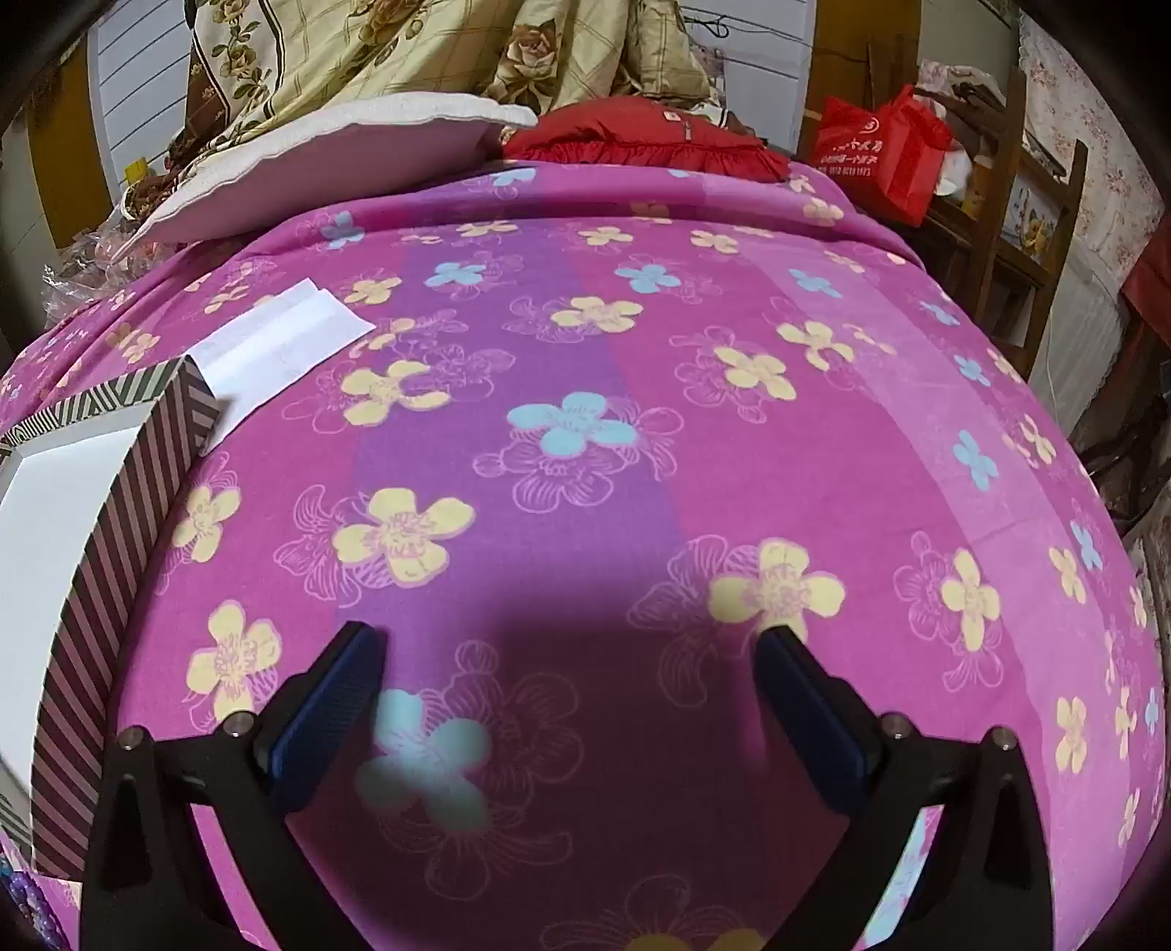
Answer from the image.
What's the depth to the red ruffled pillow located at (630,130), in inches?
roughly 14.2 in
